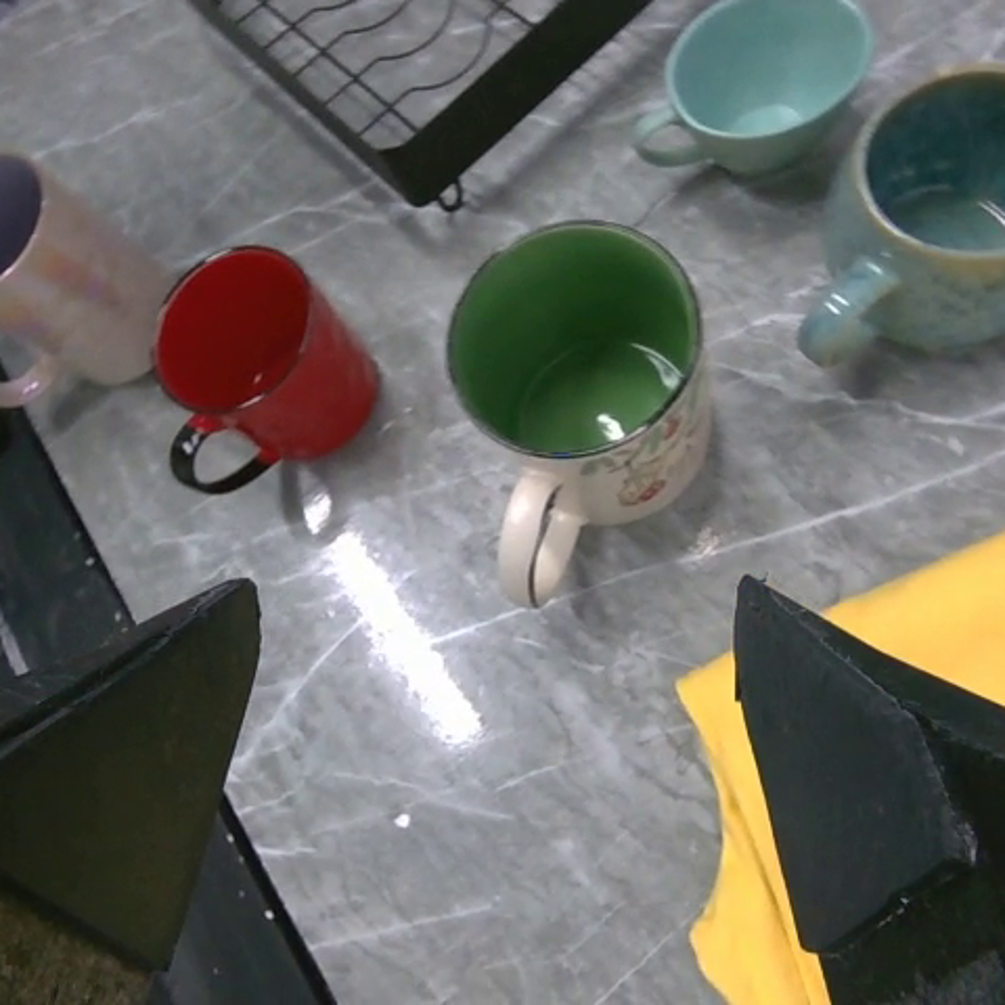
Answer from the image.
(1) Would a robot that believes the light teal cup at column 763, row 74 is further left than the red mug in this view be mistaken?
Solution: yes
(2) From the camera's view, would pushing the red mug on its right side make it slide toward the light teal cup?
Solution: no
